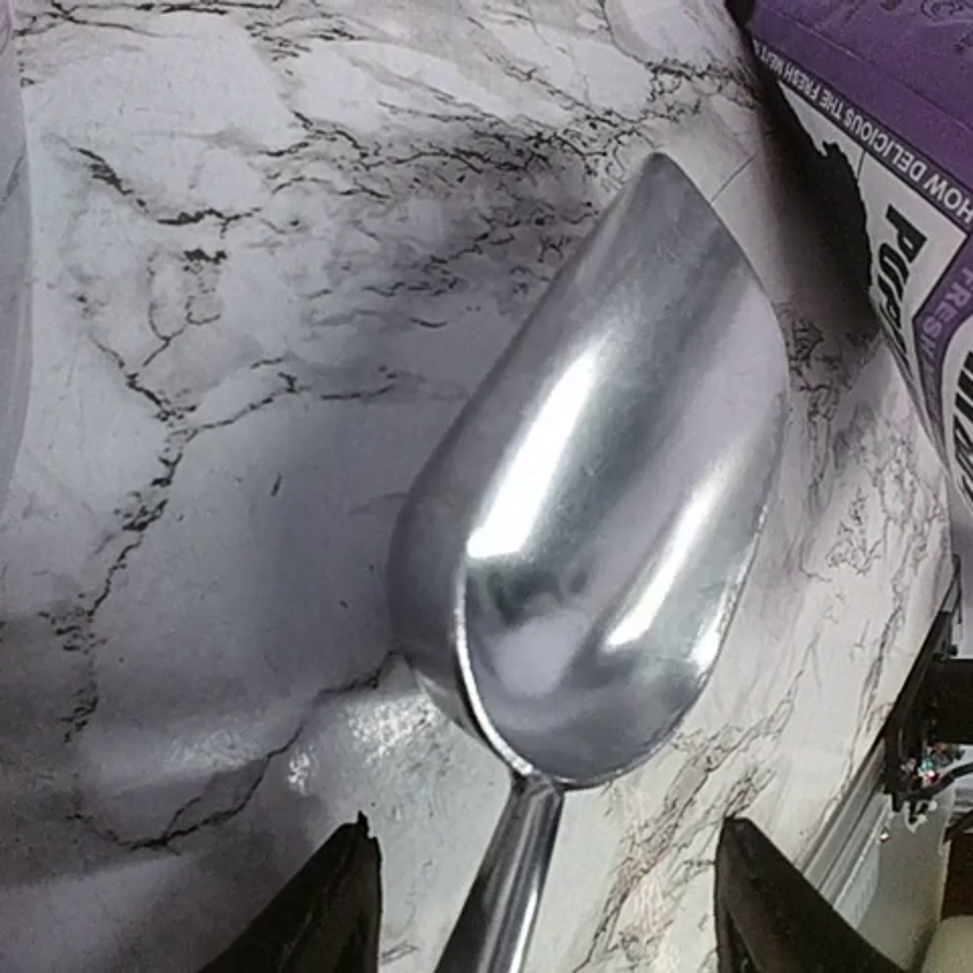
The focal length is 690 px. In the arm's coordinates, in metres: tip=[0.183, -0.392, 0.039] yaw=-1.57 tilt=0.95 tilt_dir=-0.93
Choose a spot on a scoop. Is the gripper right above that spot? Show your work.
Scoop: pixel (633, 582)
Going straight down, the gripper lands at: (419, 807)
Offset right in the image ≈ 0.023 m
Offset up in the image ≈ 0.041 m
Image right, in the arm's axes = (cos(yaw), sin(yaw)) = (cos(-1.57), sin(-1.57)) = (0.001, -1.000)
Image up, in the arm's axes = (-sin(yaw), cos(yaw)) = (1.000, 0.001)
Move = offset right × image right + offset up × image up = 0.023 × (0.001, -1.000) + 0.041 × (1.000, 0.001) = (0.041, -0.023) m
New position = tip + move = (0.183, -0.392) + (0.041, -0.023) = (0.224, -0.415) m
Length of the move = √(0.041² + (-0.023)²) = 0.047 m
Lined up (within 0.02 m)? 0.047 ≥ 0.02, so no
